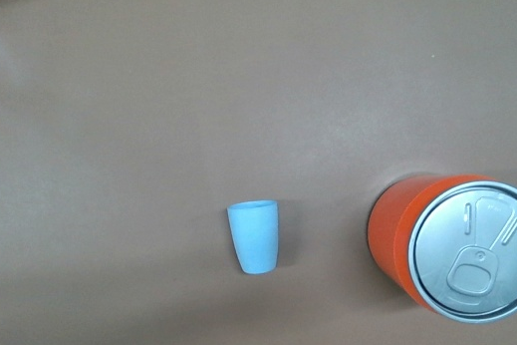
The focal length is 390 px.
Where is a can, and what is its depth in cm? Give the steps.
Location: (461, 239)
Endpoints: (432, 309), (485, 176)
Span in pixels = sqrt((485 - 432)^2 + (309 - 176)^2) = 143 px
Actual span ≈ 16.4 cm
Distance = focal length * actual span / span in pixels = 390 * 16.4 / 143 = 44.7 cm
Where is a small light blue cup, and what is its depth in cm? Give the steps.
Location: (253, 219)
Endpoints: (232, 238), (277, 236)
Span in pixels = sqrt((277 - 232)^2 + (238 - 236)^2) = 45 px
Actual span ≈ 7.0 cm
Distance = focal length * actual span / span in pixels = 390 * 7.0 / 45 = 60.7 cm
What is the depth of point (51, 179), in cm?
63.5
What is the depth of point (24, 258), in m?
0.65
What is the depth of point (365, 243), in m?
0.64
